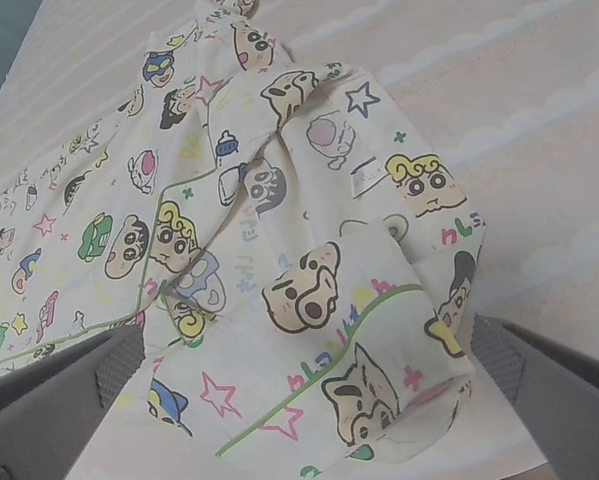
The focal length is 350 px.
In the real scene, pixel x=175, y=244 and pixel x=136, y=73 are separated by 10.6 inches, point to point.
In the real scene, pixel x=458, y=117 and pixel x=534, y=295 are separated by 4.4 inches, point to point.
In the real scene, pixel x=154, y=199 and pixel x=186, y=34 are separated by 7.6 inches, point to point.
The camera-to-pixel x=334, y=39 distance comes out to 10.1 inches.
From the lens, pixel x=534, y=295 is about 6.2 inches away.
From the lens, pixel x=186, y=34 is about 12.9 inches away.
